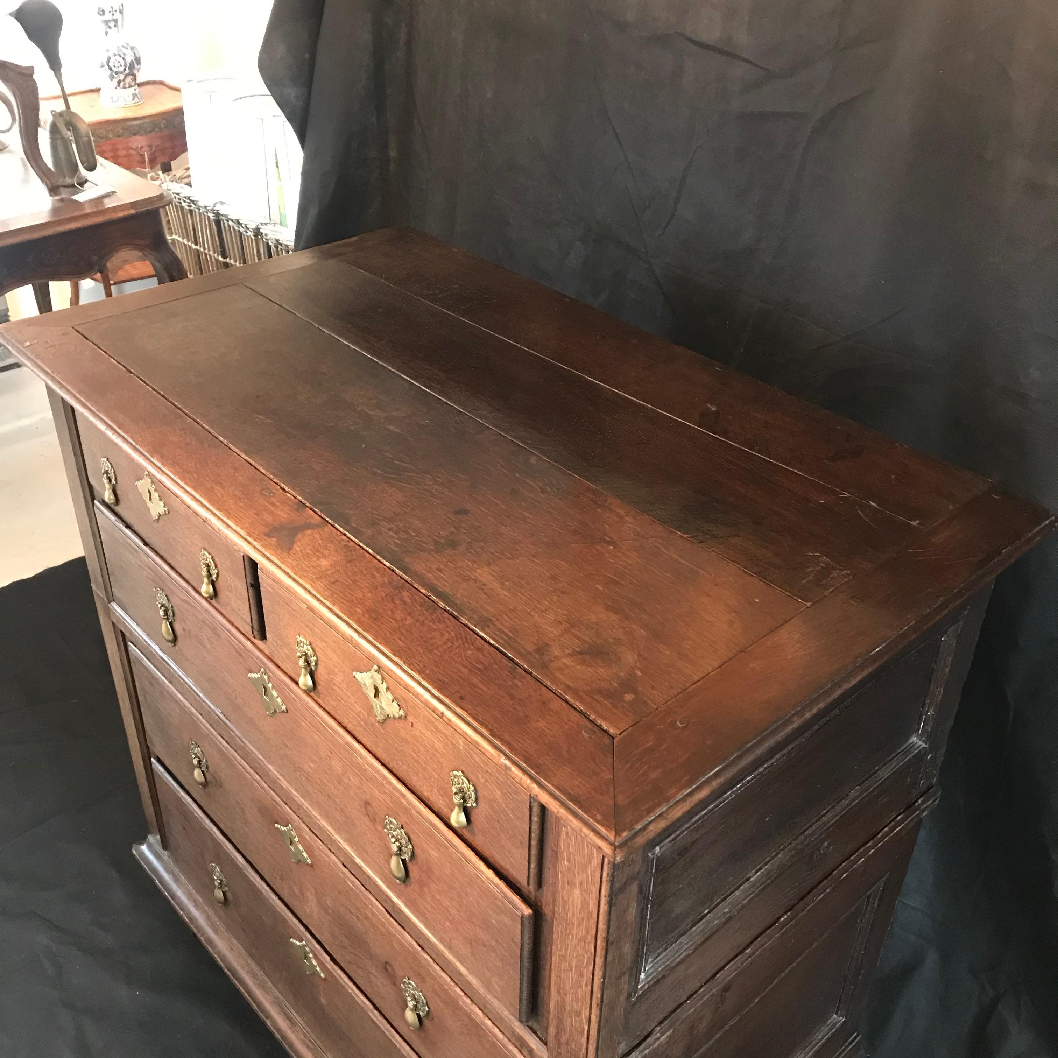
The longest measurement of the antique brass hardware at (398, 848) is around 0.2 ft.
